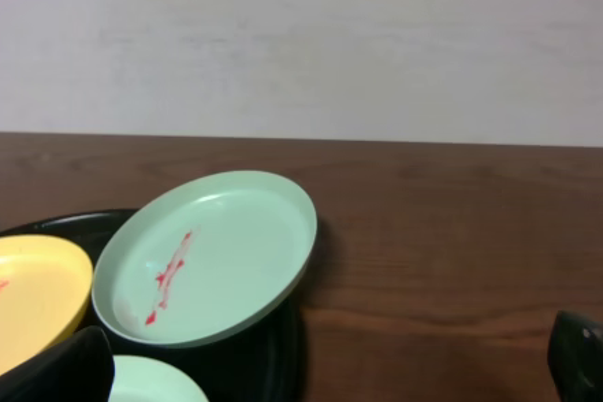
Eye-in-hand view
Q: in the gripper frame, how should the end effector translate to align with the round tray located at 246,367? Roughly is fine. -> Left by 5 centimetres, down by 16 centimetres
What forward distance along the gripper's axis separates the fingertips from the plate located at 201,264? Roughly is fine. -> 24 centimetres
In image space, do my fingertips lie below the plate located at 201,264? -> Yes
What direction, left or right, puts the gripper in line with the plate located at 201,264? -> Left
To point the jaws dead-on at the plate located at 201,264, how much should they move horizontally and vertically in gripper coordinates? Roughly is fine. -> Left by 10 centimetres, down by 13 centimetres
